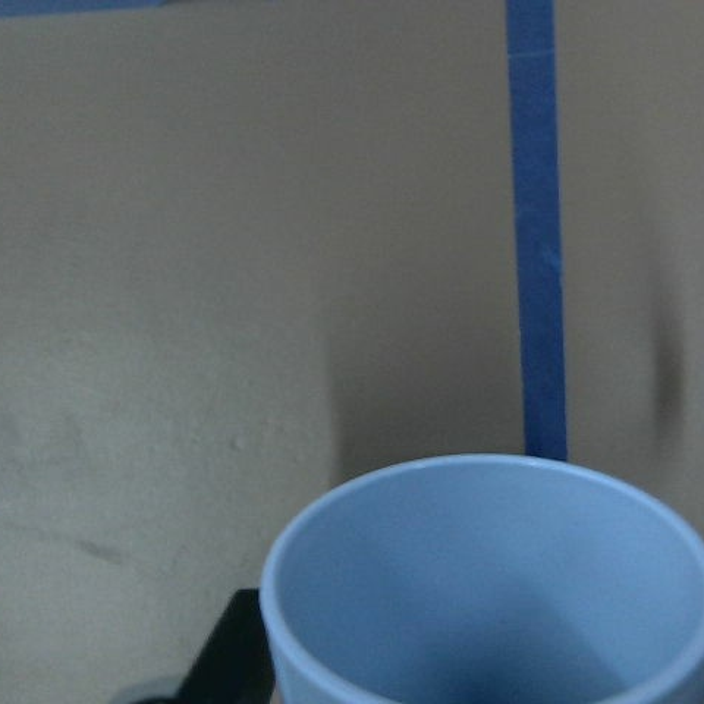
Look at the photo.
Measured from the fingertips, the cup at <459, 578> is 0.5 inches away.
